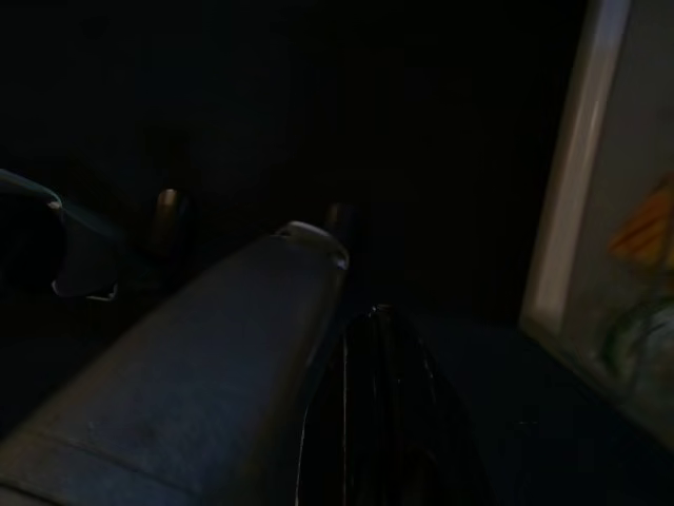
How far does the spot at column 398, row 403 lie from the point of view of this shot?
7.1 centimeters
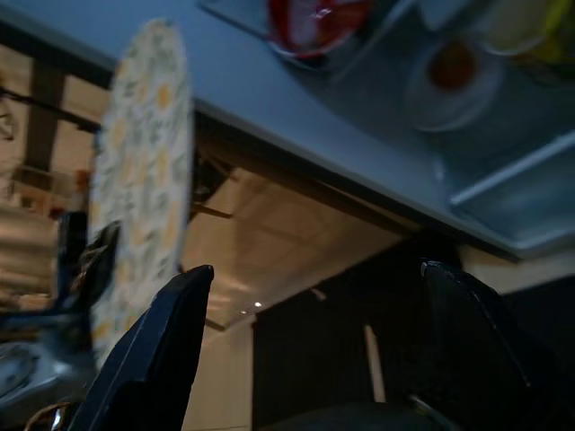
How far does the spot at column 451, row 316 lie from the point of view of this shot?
9.2 centimeters
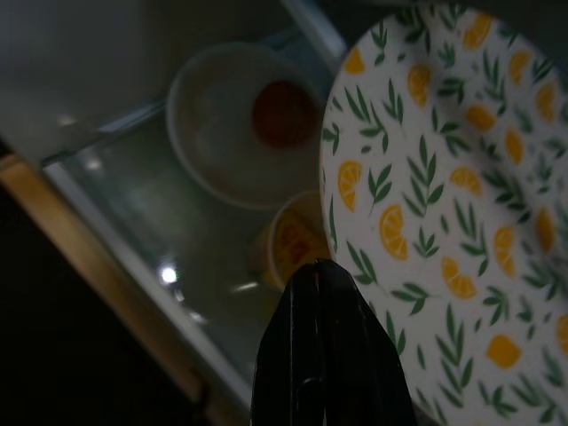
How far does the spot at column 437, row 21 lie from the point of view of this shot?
19.4 centimeters
